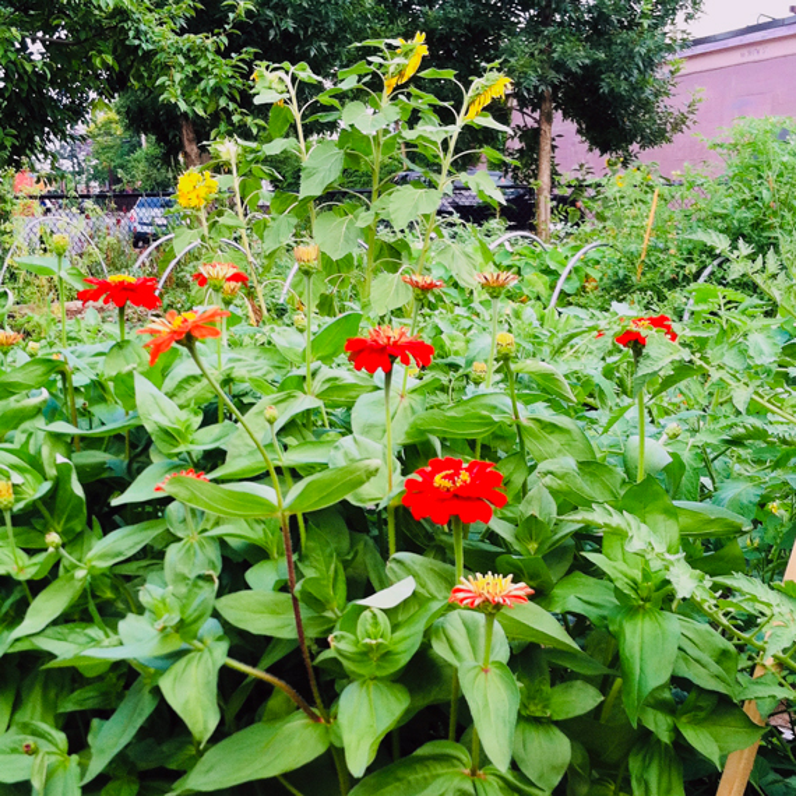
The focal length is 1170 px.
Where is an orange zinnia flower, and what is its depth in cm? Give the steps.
Location: (180, 330)
Edges: (144, 344), (228, 312)
Apparent size = sqrt((228 - 144)^2 + (344 - 312)^2) = 90 px
Actual size: about 6.8 cm
Depth = focal length * actual size / apparent size = 1170 * 6.8 / 90 = 88.4 cm
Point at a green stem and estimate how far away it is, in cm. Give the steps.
Location: (517, 419)
Edges: (507, 360), (527, 493)
Apparent size = sqrt((527 - 507)^2 + (493 - 360)^2) = 134 px
Actual size: about 12.0 cm
Depth = focal length * actual size / apparent size = 1170 * 12.0 / 134 = 104.8 cm
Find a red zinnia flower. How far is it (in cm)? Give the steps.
Location: (454, 490)
Edges: (404, 496), (502, 492)
Apparent size = sqrt((502 - 404)^2 + (496 - 492)^2) = 98 px
Actual size: about 7.4 cm
Depth = focal length * actual size / apparent size = 1170 * 7.4 / 98 = 88.3 cm
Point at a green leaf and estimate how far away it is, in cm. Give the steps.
Location: (259, 753)
Edges: (175, 786), (327, 728)
Apparent size = sqrt((327 - 175)^2 + (786 - 728)^2) = 163 px
Actual size: about 12.5 cm
Depth = focal length * actual size / apparent size = 1170 * 12.5 / 163 = 89.7 cm
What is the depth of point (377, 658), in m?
0.877
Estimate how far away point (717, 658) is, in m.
0.947
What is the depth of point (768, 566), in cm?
115.3
